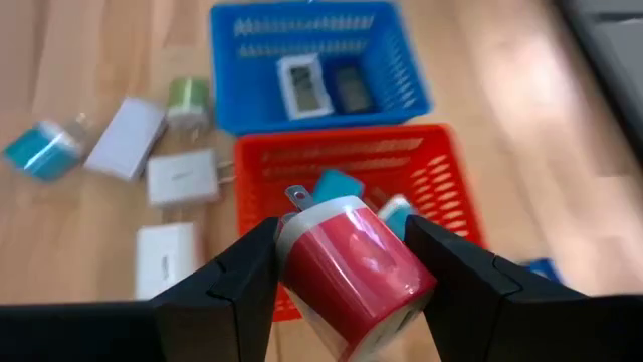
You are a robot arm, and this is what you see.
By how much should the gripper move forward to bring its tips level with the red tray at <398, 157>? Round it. ~15 cm
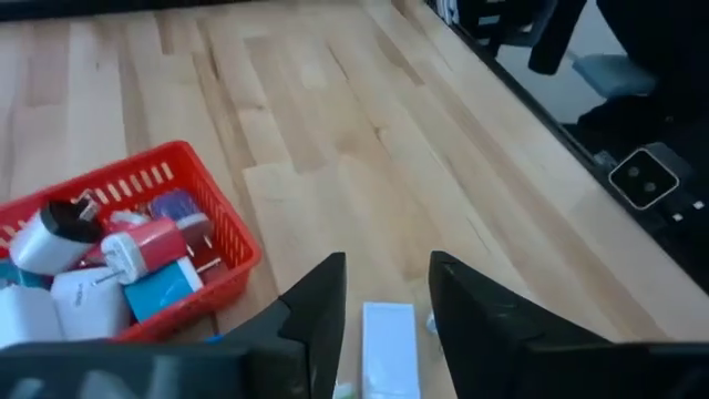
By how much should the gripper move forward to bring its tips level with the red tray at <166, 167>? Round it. ~15 cm
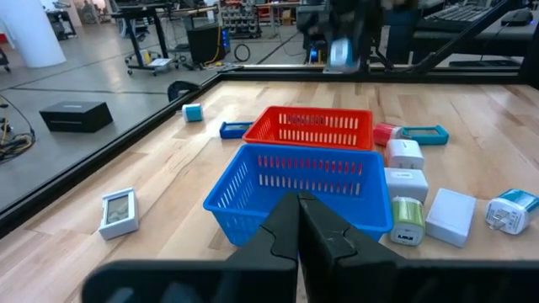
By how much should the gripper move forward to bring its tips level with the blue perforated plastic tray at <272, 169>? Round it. ~20 cm
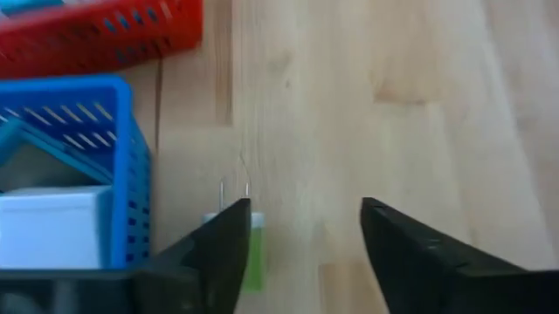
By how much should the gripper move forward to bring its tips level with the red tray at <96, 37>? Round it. ~6 cm
